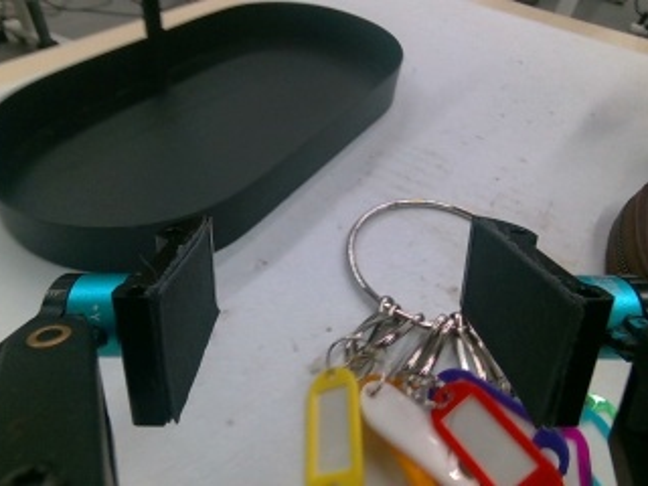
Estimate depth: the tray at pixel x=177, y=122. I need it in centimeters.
around 27.7 cm
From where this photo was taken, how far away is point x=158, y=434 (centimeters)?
around 14.7 cm
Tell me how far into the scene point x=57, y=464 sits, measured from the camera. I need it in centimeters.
around 4.5 cm
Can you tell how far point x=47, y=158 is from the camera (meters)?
around 0.239 m
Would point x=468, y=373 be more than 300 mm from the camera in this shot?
no
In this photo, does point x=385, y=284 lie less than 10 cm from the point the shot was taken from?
no
